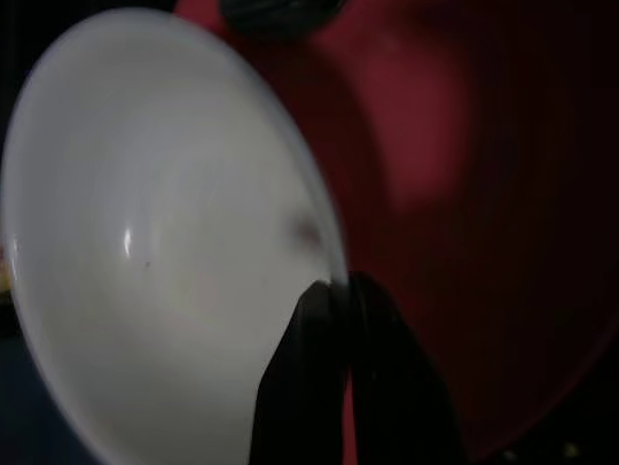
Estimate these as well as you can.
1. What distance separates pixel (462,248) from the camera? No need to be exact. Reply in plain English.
6 inches or so.
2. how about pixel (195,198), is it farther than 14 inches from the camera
No.
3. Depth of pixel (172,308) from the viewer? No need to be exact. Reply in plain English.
Pixel (172,308) sits about 7 inches away.
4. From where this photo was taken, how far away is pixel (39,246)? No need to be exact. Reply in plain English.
The depth is 6 inches.
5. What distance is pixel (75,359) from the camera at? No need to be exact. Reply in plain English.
Pixel (75,359) sits about 6 inches away.
